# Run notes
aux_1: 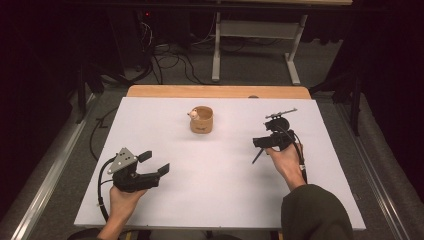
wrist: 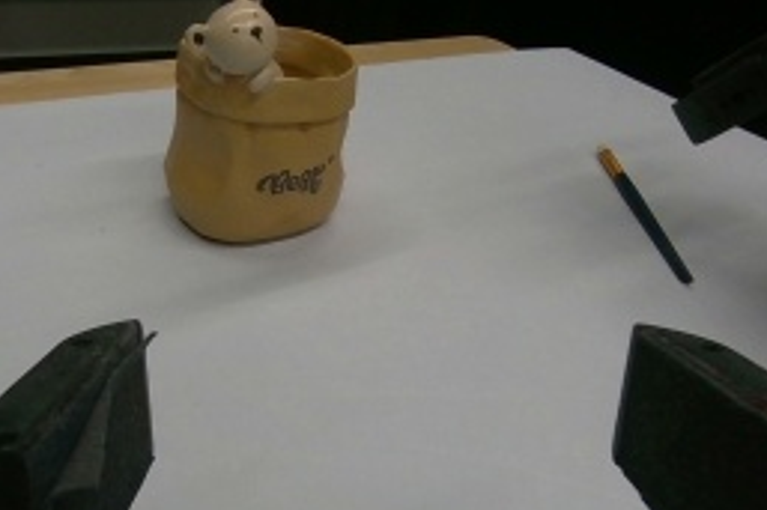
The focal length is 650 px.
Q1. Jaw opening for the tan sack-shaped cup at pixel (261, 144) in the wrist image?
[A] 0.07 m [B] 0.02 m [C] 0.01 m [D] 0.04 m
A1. A

